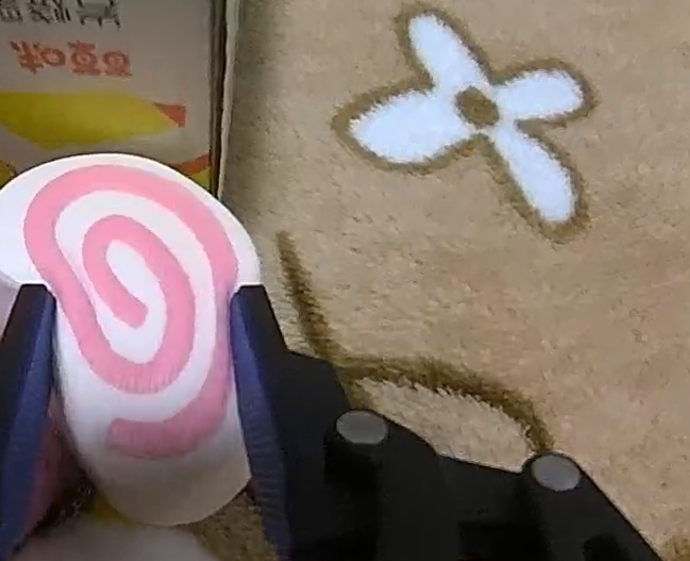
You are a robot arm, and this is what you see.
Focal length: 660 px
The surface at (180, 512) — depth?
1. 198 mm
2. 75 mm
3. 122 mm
3
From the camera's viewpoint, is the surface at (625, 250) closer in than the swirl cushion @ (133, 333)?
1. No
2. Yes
1
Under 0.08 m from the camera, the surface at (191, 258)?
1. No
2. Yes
1
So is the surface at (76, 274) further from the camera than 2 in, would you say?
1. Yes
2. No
1
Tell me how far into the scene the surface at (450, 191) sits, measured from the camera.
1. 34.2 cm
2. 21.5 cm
2
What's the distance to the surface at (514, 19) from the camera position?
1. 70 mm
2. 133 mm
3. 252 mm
3
